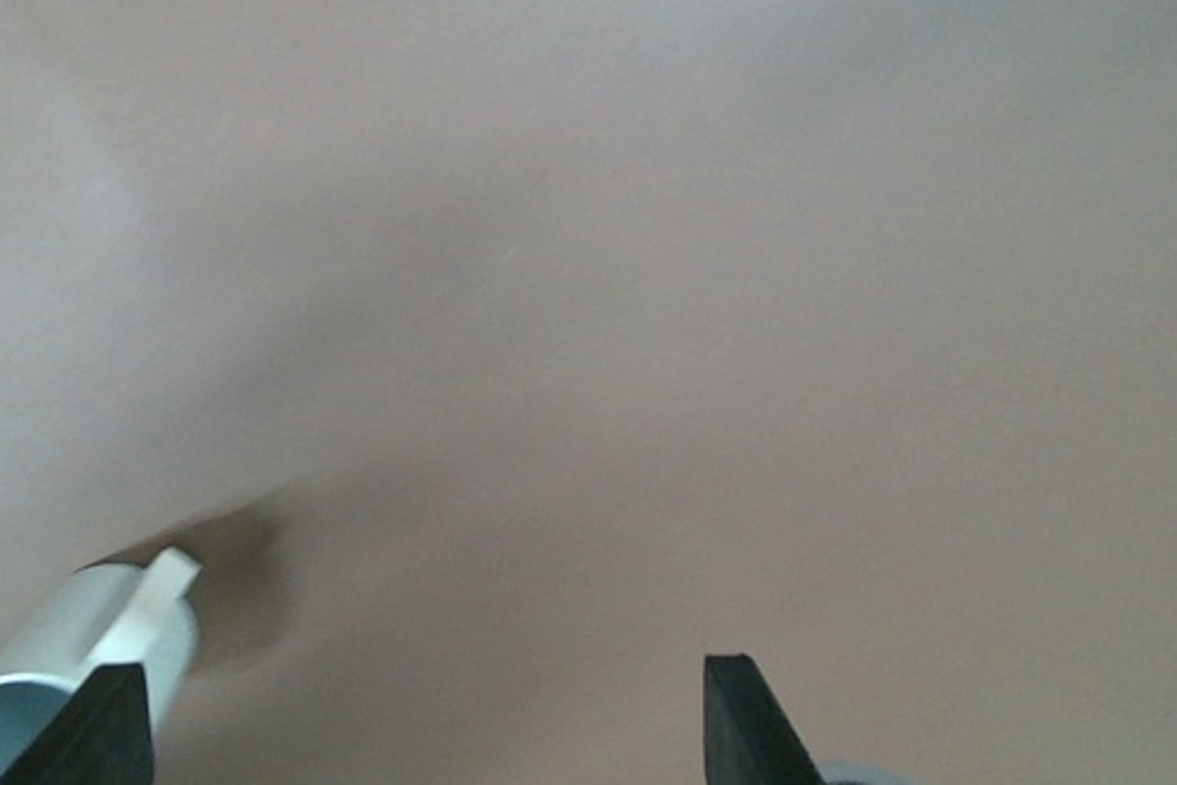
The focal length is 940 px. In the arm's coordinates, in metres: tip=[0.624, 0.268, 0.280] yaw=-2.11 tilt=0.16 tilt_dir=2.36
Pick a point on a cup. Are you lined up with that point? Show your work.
Cup: at (52, 679)
Going straight down, the gripper lands at: (488, 292)
Gap right in the picture ≈ -0.172 m
Gap up in the picture ≈ -0.131 m
Picture right, in the arm's axes = (cos(yaw), sin(yaw)) = (cos(-2.11), sin(-2.11)) = (-0.513, -0.858)
Picture up, in the arm's axes = (-sin(yaw), cos(yaw)) = (0.858, -0.513)
Move = gap right × picture right + gap up × picture up = -0.172 × (-0.513, -0.858) + (-0.131) × (0.858, -0.513) = (-0.024, 0.215) m
New position = tip + move = (0.624, 0.268) + (-0.024, 0.215) = (0.600, 0.483) m
Distance to move = √((-0.024)² + 0.215²) = 0.216 m
Lined up (within 0.02 m)? 0.216 ≥ 0.02, so no
